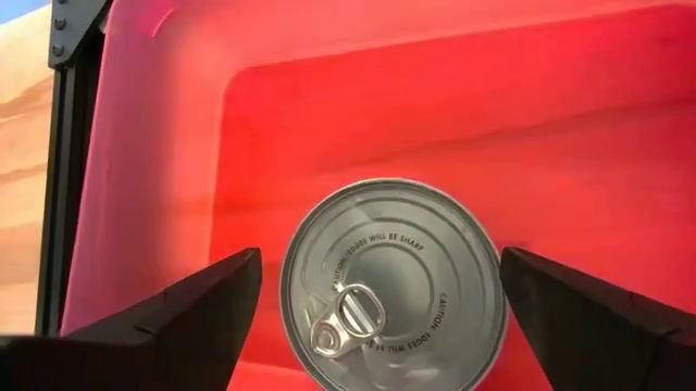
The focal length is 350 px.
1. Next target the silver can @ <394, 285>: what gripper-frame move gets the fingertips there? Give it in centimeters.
right: 0.5 cm, then down: 1.5 cm, then forward: 0.9 cm
